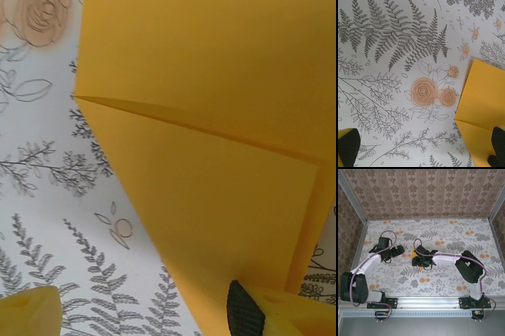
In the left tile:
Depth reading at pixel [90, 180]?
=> approx. 123 millimetres
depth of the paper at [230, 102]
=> approx. 95 millimetres
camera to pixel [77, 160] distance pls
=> approx. 125 millimetres
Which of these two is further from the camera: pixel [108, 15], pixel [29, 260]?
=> pixel [29, 260]
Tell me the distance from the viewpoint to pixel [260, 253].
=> approx. 94 millimetres
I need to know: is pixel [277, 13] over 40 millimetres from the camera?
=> yes
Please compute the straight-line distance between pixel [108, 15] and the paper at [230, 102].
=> approx. 53 millimetres
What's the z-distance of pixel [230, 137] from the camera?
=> approx. 97 millimetres
